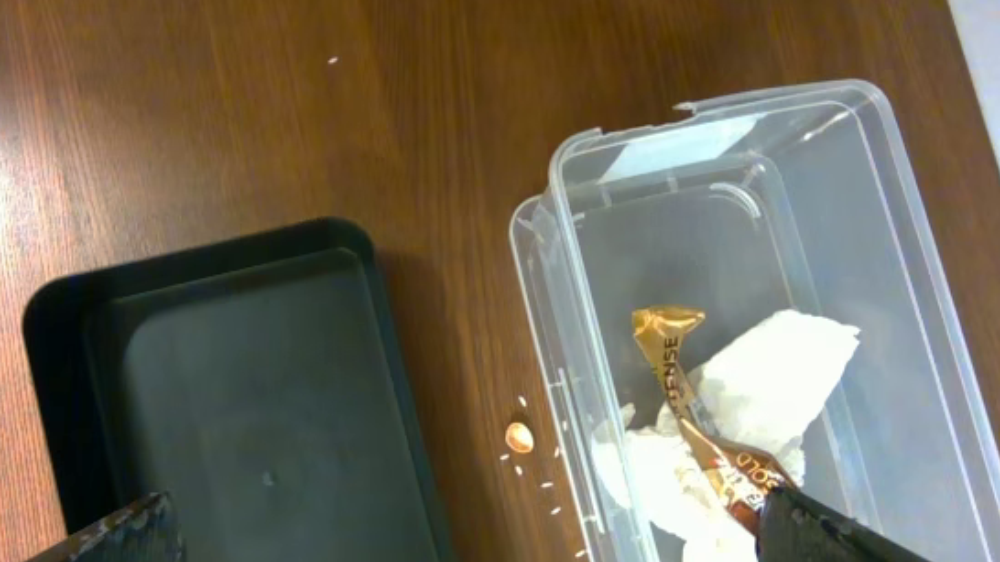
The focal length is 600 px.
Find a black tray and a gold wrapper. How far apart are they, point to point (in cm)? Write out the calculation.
Black tray: at (215, 357), depth ~ 35.2 cm
Gold wrapper: at (744, 473), depth ~ 33.5 cm
Offset in the image plane ~ 31.3 cm
Depth offset = 35.2 - 33.5 = 1.7 cm
Total distance = sqrt(offset in the image plane**2 + depth offset**2) = sqrt(31.3**2 + 1.7**2) = 31.3 cm
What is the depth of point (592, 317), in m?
0.284
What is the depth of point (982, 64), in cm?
43.1
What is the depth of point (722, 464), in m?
0.338
